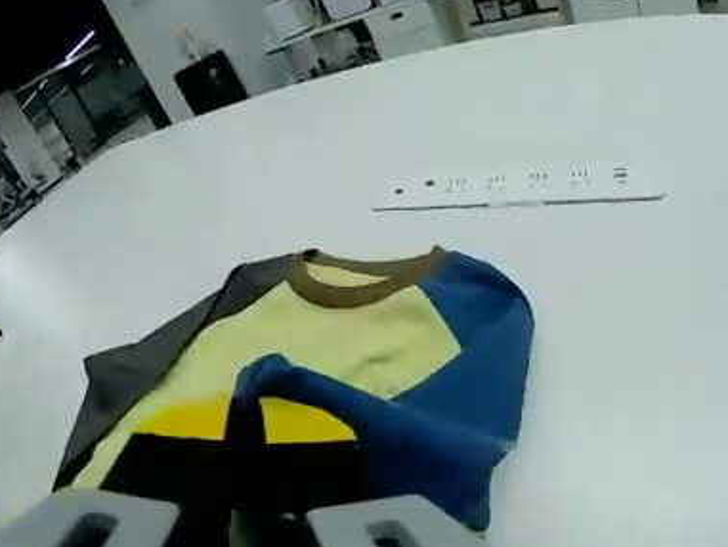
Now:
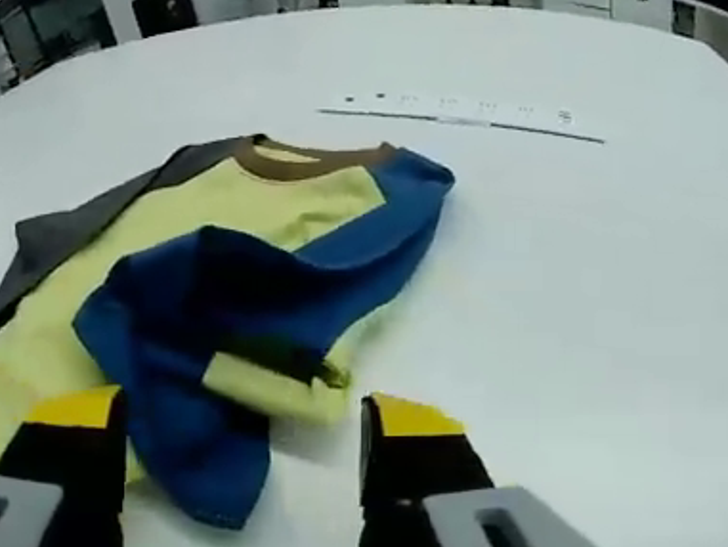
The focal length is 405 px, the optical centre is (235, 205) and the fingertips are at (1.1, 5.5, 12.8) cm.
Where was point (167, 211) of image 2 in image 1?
[231, 345]
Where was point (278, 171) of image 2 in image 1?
[333, 297]
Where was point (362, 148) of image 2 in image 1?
[415, 255]
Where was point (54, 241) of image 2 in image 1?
[124, 380]
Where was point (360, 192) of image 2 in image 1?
[420, 317]
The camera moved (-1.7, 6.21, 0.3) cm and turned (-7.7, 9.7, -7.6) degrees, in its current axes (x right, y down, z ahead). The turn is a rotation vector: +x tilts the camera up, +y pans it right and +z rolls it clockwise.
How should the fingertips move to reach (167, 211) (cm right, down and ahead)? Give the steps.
In image 1: (231, 345)
Lens distortion: too large to triangulate
Estimated depth ≈ 31.4 cm
Right of the camera = (x − centre x) × depth ÷ focal length = (167 − 235) × 31.4 ÷ 405 = -5.3 cm
Down from the camera = (y − centre y) × depth ÷ focal length = (211 − 205) × 31.4 ÷ 405 = 0.5 cm
Offset = (right, down, depth) − fingertips = (-5.3, 0.5, 31.4) − (1.1, 5.5, 12.8) = (-6.4, -5.0, 18.6) cm
Between the fingers? no
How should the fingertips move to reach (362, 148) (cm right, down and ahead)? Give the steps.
In image 1: (415, 255)
Lens distortion: too large to triangulate
Estimated depth ≈ 32.9 cm
Right of the camera ≈ 10.7 cm
Down from the camera ≈ -4.8 cm
Offset = (right, down, depth) − fingertips = (10.7, -4.8, 32.9) − (1.1, 5.5, 12.8) = (9.6, -10.3, 20.1) cm
Between the fingers? no
